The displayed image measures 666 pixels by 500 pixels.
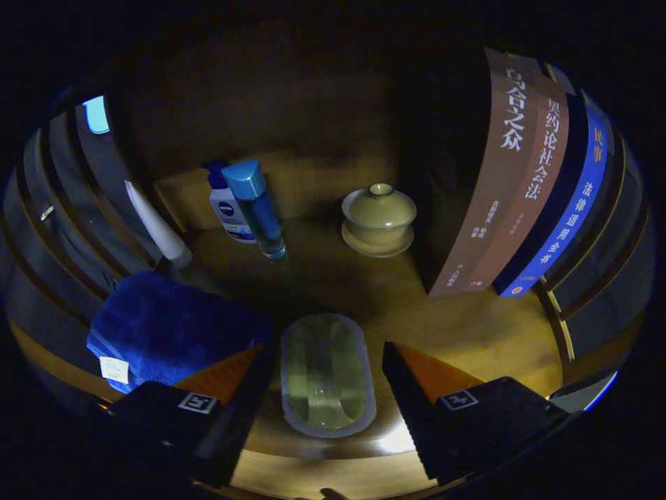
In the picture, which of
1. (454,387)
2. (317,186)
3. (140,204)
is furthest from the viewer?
(317,186)

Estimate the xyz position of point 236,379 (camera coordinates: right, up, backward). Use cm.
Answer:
(-4.8, -7.3, -8.7)

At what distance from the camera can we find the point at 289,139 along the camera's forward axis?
0.235 metres

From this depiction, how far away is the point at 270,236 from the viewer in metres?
0.246

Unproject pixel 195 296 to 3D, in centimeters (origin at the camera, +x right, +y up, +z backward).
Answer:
(-12.1, -4.6, -17.1)

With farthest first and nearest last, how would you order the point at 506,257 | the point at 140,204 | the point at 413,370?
1. the point at 140,204
2. the point at 506,257
3. the point at 413,370

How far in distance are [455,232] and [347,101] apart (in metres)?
0.194

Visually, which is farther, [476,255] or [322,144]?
[322,144]

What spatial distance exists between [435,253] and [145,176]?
0.405 metres

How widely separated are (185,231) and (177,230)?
0.015m

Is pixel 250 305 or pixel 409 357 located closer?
pixel 409 357

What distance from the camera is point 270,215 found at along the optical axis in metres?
0.231

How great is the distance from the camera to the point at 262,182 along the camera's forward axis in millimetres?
200

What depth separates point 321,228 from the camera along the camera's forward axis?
0.306m

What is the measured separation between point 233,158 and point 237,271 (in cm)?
16.6

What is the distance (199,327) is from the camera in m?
0.148

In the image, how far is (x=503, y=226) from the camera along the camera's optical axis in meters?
0.137

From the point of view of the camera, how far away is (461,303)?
8.10 inches

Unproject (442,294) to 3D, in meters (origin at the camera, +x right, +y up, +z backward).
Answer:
(0.115, -0.052, -0.216)

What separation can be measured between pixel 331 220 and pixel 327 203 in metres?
0.029

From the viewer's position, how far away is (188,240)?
0.323 m

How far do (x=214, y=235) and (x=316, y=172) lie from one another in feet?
0.632
